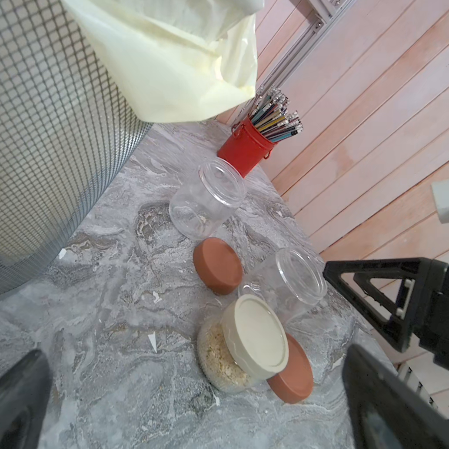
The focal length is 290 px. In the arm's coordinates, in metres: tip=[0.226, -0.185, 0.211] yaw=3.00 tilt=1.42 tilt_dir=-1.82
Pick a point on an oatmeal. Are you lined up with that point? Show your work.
Oatmeal: at (214, 359)
Spot straight below the gripper: below the picture
Gap right in the picture ≈ 0.140 m
Gap up in the picture ≈ 0.101 m
Picture right, in the arm's axes = (cos(yaw), sin(yaw)) = (cos(3.00), sin(3.00)) = (-0.990, 0.141)
Picture up, in the arm's axes = (-sin(yaw), cos(yaw)) = (-0.141, -0.990)
Move = gap right × picture right + gap up × picture up = 0.140 × (-0.990, 0.141) + 0.101 × (-0.141, -0.990) = (-0.153, -0.080) m
Target = tip + move = (0.226, -0.185) + (-0.153, -0.080) = (0.073, -0.265) m
Distance to move = √((-0.153)² + (-0.080)²) = 0.173 m
Lined up (within 0.02 m)? 0.173 ≥ 0.02, so no
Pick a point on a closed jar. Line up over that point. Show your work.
Closed jar: at (239, 347)
Spot straight below the gripper: below the picture
Gap right in the picture ≈ 0.142 m
Gap up in the picture ≈ 0.097 m
Picture right, in the arm's axes = (cos(yaw), sin(yaw)) = (cos(3.00), sin(3.00)) = (-0.990, 0.141)
Picture up, in the arm's axes = (-sin(yaw), cos(yaw)) = (-0.141, -0.990)
Move = gap right × picture right + gap up × picture up = 0.142 × (-0.990, 0.141) + 0.097 × (-0.141, -0.990) = (-0.154, -0.076) m
Target = tip + move = (0.226, -0.185) + (-0.154, -0.076) = (0.072, -0.261) m
Distance to move = √((-0.154)² + (-0.076)²) = 0.172 m
Lined up before moving (within 0.02 m)? 0.172 ≥ 0.02, so no
